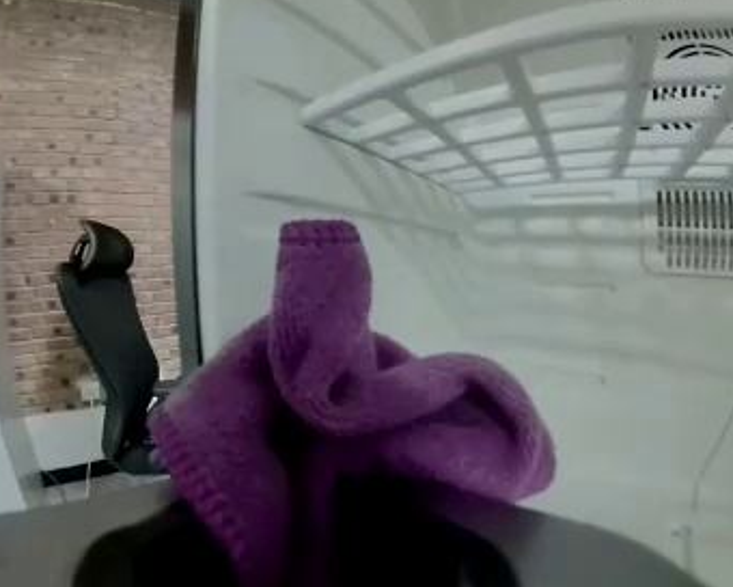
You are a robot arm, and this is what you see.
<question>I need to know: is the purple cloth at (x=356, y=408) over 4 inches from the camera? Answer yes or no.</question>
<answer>no</answer>
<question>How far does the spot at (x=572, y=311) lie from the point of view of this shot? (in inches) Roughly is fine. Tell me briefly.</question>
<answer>Depth: 8 inches.</answer>
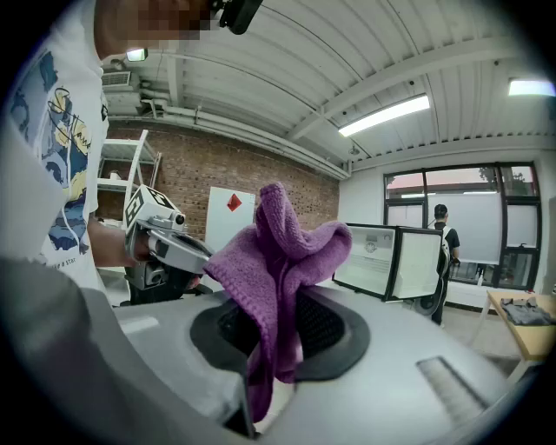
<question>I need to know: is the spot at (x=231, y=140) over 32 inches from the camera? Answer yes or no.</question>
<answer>yes</answer>
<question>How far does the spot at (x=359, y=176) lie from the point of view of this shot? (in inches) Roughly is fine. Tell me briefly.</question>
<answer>Depth: 99 inches.</answer>
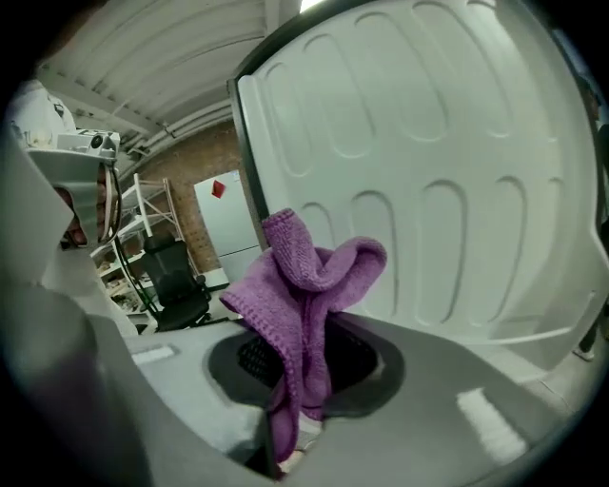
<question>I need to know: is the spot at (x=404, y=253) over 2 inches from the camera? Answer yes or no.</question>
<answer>yes</answer>
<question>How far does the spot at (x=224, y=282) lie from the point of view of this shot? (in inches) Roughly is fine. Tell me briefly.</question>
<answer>Depth: 72 inches.</answer>
